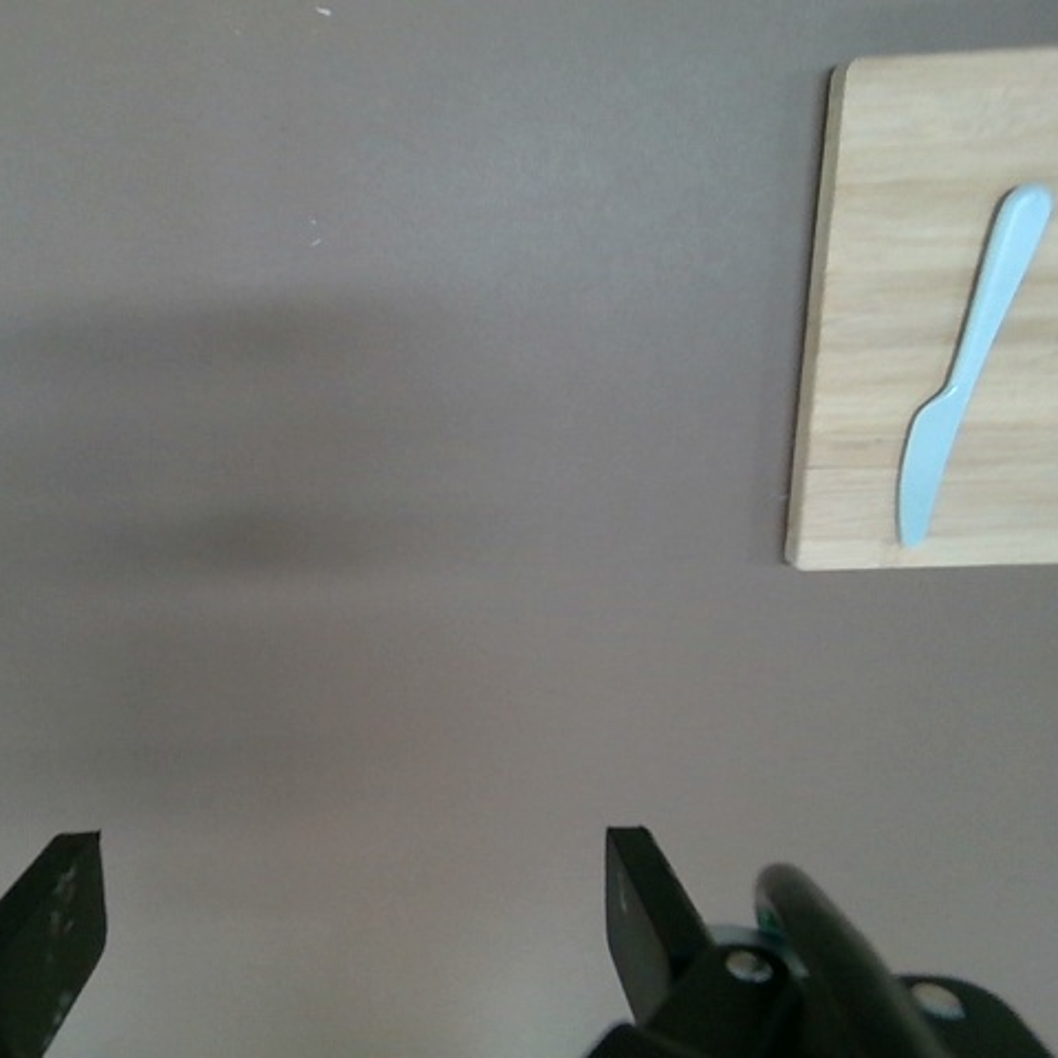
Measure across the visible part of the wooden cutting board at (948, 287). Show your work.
Physical span ~ 23.9 cm
Edge pixels: (948, 56), (948, 565)
Span in the image = 565 - 56 = 509 px
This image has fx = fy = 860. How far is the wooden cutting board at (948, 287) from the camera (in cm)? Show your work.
Distance from the camera = focal length * physical span / span in the image = 860 * 23.9 / 509 = 40.4 cm
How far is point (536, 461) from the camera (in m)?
0.437
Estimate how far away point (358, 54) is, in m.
0.381
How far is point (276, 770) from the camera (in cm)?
49.4
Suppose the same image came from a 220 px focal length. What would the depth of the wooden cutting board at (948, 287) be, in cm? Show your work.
Distance from the camera = focal length * physical span / span in the image = 220 * 23.9 / 509 = 10.3 cm
